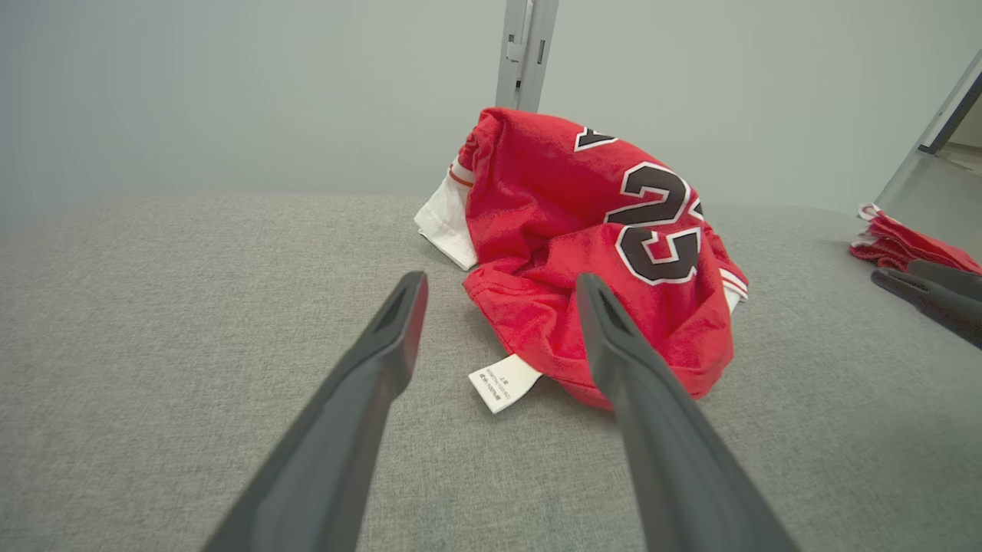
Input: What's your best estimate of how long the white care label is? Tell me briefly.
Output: 0.031 m end to end.
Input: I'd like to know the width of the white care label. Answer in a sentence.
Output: I'd say 0.022 m.
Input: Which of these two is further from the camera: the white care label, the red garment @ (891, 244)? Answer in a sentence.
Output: The red garment is more distant.
